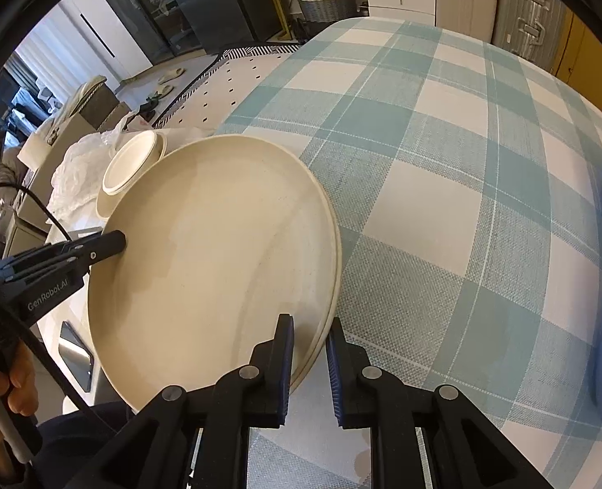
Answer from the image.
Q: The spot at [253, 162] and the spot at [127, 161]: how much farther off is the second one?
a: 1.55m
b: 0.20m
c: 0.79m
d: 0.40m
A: b: 0.20m
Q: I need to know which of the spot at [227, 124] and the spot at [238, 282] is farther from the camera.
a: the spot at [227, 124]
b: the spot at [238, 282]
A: a: the spot at [227, 124]
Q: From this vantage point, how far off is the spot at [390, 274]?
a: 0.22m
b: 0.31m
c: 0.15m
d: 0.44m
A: c: 0.15m
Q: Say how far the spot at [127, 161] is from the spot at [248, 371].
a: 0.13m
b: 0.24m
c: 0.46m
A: c: 0.46m
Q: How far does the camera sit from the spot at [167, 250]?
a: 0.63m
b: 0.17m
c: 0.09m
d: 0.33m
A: b: 0.17m
